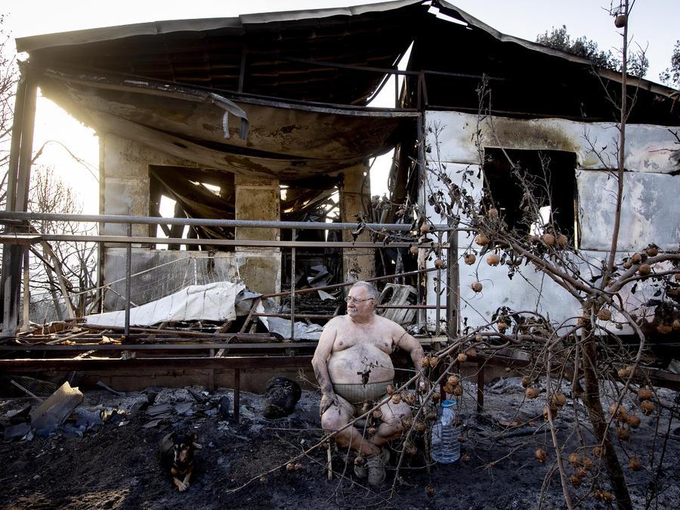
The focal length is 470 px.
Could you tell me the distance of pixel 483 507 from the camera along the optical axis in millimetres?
3386

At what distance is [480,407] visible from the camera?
4.88 m

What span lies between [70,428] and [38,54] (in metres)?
4.56

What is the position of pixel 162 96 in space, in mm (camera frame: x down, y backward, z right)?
(-2167, -6652, -2412)

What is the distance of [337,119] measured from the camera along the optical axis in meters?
7.28

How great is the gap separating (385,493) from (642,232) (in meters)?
6.19

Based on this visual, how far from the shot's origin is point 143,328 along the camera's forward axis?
5569 millimetres

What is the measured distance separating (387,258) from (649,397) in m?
7.33

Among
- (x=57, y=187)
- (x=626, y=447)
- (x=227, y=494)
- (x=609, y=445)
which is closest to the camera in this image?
(x=609, y=445)

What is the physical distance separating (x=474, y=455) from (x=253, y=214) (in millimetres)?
5866

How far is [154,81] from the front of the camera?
252 inches

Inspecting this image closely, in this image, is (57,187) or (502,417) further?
(57,187)

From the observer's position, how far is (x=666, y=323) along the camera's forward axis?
2.56m

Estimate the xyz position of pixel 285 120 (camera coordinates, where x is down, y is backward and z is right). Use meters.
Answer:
(-2.03, -7.23, -0.81)

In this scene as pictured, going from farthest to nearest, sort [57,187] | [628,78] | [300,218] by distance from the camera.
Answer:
[57,187] → [300,218] → [628,78]

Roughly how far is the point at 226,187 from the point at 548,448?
770 cm

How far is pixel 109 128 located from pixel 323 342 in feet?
19.5

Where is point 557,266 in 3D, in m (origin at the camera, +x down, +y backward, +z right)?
(0.07, -2.66, 1.26)

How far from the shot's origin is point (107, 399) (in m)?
5.35

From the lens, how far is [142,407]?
5.00 metres

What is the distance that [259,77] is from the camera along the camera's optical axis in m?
7.48

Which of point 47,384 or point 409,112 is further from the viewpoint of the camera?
point 409,112

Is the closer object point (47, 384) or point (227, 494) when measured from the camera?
point (227, 494)
